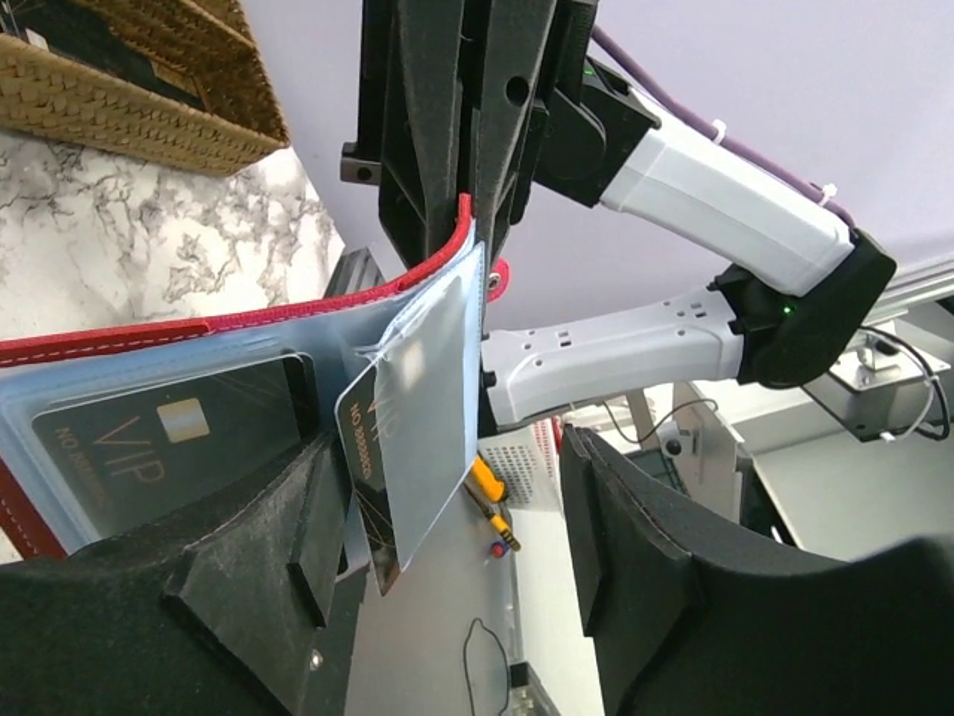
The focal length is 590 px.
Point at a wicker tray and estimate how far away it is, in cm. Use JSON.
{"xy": [54, 97], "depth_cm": 26.0}
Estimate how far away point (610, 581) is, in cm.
9.7
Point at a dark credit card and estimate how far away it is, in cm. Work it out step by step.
Pixel: (140, 454)
Edges: (64, 477), (316, 405)
Span in pixels = sqrt((316 - 64)^2 + (477 - 405)^2) = 262 px
Actual span: about 5.3 cm
Distance from the camera = focal length * actual span / span in pixels = 590 * 5.3 / 262 = 11.9 cm
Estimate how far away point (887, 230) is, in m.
0.71
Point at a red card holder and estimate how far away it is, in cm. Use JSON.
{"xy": [32, 536], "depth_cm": 12.5}
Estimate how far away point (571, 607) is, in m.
1.05
